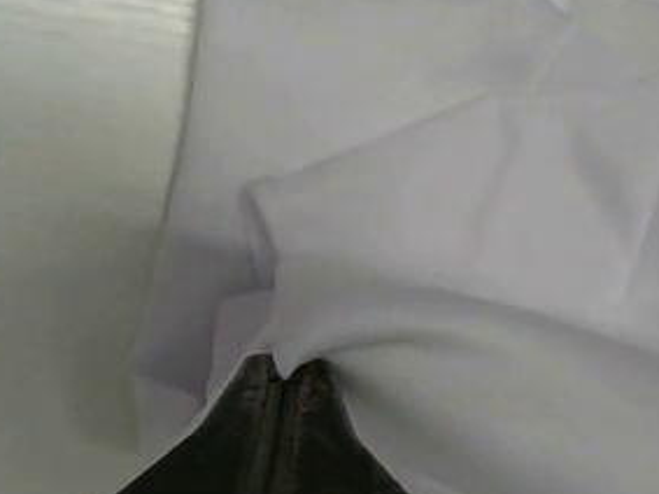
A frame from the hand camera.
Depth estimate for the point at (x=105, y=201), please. 10.9 inches
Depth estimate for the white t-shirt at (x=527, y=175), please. 12.0 inches
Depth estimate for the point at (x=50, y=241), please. 10.9 inches
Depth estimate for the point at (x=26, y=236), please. 10.8 inches
